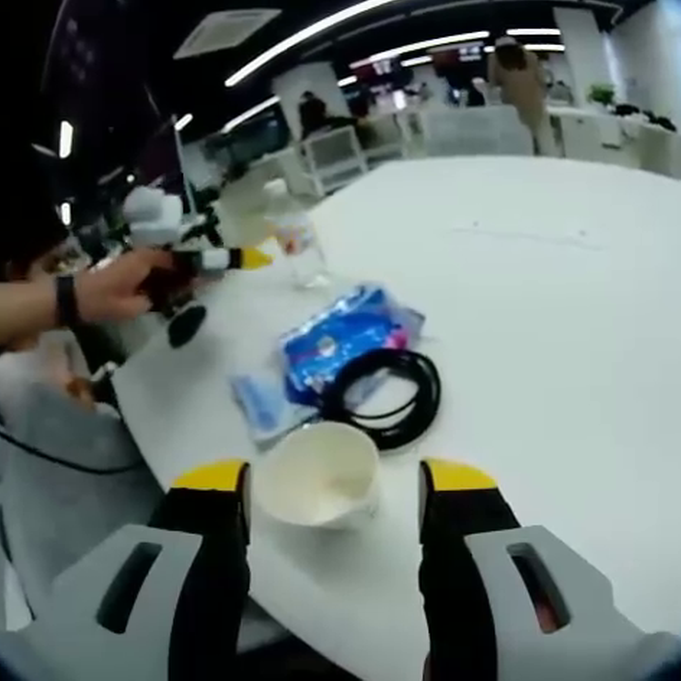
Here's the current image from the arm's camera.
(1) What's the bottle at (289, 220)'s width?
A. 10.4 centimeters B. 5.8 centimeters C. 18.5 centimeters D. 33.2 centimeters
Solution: B
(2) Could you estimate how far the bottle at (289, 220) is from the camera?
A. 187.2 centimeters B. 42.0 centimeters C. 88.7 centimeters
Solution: B
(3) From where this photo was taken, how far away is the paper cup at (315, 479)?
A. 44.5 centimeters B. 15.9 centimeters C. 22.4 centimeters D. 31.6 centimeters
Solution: C
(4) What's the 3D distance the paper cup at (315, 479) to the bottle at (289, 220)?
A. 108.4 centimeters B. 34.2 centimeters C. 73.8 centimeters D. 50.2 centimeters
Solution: B
